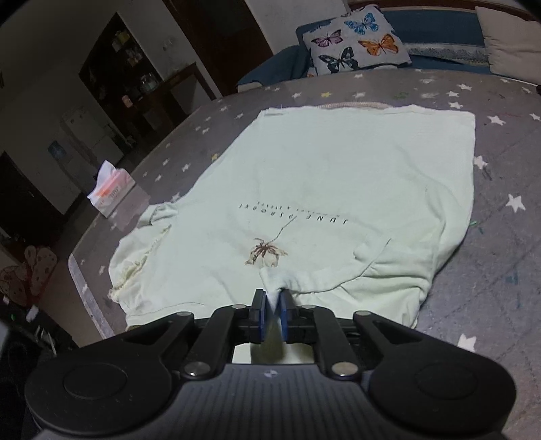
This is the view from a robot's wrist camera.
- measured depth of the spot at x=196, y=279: 10 inches
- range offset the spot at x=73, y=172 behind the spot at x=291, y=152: 117 inches
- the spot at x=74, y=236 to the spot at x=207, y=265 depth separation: 102 inches
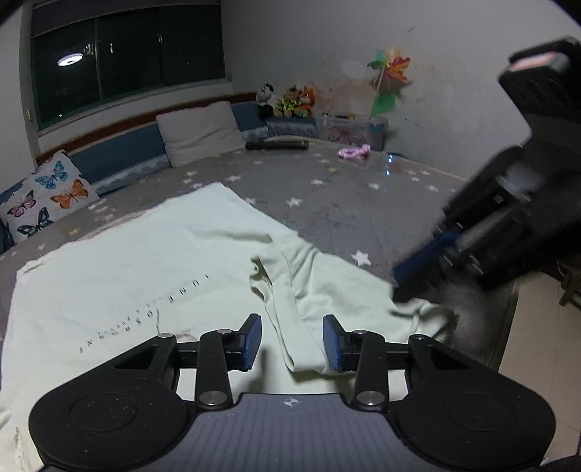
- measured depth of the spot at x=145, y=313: 8 inches
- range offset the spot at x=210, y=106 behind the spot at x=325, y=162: 46 inches
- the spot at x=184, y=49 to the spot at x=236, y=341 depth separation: 75 inches
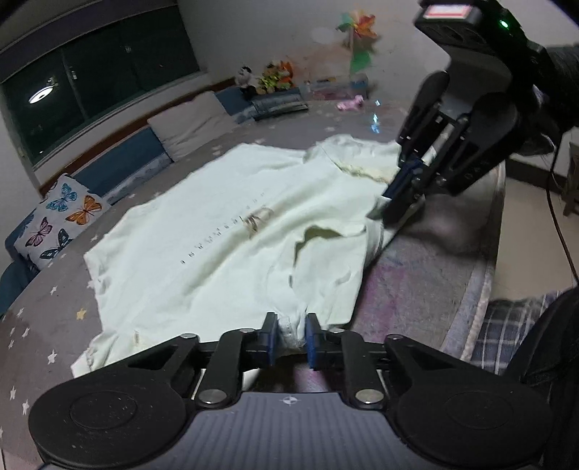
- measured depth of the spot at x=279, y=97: 72 inches
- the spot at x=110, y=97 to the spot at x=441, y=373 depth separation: 69 inches
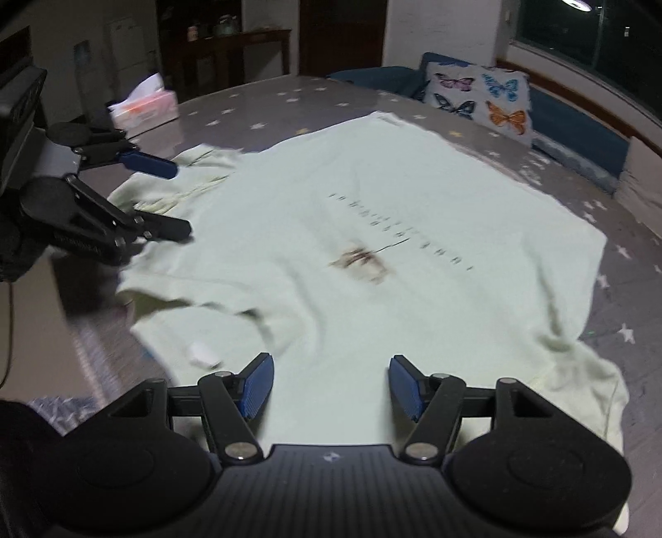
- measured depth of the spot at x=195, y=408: 3 inches
